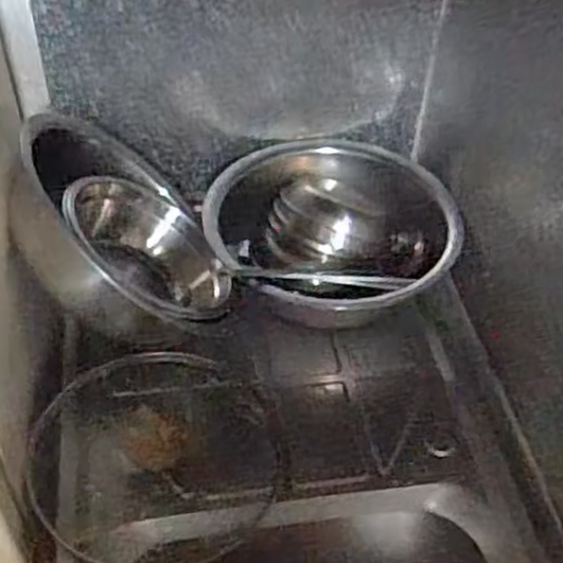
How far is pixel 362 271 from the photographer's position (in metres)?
1.108

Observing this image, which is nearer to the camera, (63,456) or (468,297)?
(63,456)

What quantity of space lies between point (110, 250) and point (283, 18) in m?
0.385

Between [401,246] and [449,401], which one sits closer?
[449,401]

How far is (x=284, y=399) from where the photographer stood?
0.928 m

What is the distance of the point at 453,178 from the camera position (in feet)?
3.556

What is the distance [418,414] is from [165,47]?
1.905ft

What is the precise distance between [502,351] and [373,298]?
0.177 m

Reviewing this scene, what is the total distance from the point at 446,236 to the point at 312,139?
0.270m

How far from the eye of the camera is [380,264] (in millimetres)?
1100

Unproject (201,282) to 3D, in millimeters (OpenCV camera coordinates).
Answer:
(-110, 4, 1034)

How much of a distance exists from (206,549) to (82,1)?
679 millimetres

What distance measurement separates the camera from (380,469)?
87.1 centimetres

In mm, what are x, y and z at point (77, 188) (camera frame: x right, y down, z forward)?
(-247, -111, 918)

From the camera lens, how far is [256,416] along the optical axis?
2.962 feet

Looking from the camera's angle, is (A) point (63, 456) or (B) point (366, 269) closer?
(A) point (63, 456)

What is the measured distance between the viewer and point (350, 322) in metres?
1.006

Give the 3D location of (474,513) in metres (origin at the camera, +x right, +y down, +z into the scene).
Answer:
(0.213, 0.259, 0.825)

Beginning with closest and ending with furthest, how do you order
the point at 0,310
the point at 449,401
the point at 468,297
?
the point at 0,310
the point at 449,401
the point at 468,297

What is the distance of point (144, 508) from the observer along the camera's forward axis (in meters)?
0.817

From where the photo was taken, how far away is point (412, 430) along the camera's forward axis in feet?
3.030

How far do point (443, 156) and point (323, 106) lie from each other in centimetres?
19.2

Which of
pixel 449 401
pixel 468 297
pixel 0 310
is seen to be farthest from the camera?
pixel 468 297
